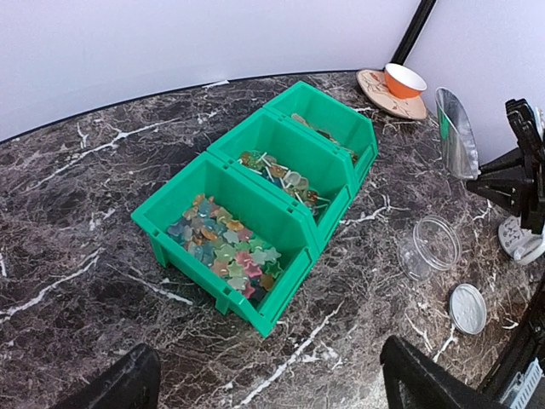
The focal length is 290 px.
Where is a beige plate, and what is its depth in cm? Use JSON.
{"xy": [371, 81], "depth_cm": 67.5}
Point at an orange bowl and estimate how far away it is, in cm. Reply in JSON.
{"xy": [404, 85], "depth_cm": 60.1}
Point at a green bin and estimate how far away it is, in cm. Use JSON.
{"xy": [275, 221], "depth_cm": 33.4}
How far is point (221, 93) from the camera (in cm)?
53.5
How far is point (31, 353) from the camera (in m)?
0.231
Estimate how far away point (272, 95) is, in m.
0.560
